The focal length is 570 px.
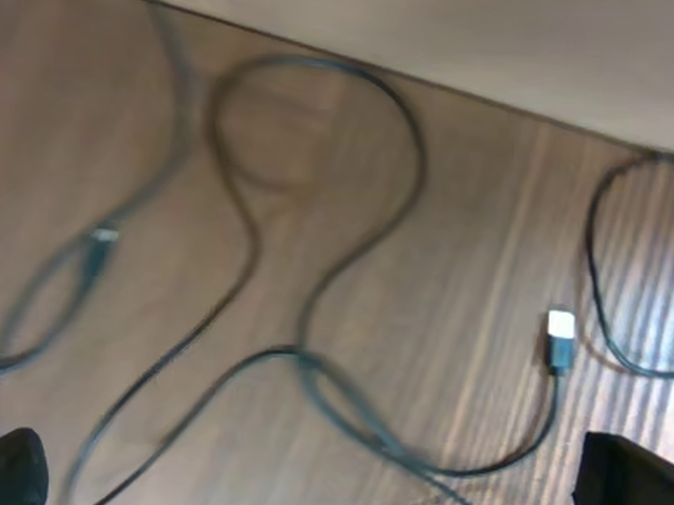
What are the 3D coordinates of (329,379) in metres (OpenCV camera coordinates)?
(-0.005, 0.071, 0.315)

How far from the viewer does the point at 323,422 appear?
312mm

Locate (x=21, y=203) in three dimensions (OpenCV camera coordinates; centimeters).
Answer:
(-19.1, -2.9, 33.4)

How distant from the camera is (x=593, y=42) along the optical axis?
246 millimetres

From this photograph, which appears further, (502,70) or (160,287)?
(160,287)

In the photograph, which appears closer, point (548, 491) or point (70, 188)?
point (548, 491)

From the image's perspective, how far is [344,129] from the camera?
0.333 m

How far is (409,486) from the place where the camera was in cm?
30.6

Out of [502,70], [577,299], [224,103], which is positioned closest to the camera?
[502,70]

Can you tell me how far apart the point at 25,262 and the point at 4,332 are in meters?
0.042

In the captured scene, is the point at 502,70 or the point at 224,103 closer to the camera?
the point at 502,70

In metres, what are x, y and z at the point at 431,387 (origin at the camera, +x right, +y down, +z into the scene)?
(0.052, 0.075, 0.312)

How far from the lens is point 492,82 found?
1.011 ft

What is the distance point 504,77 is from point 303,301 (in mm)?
163

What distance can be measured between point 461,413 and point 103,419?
7.93 inches

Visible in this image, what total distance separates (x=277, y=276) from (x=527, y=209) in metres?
0.148

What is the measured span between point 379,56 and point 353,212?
0.090m

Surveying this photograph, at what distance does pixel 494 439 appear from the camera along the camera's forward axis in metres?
0.308

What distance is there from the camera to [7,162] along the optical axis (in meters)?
0.338

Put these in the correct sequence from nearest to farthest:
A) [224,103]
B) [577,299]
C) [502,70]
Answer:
[502,70] < [577,299] < [224,103]

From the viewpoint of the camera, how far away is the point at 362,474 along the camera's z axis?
1.010 feet

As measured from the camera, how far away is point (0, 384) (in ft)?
1.052

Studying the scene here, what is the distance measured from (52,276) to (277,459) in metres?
0.169
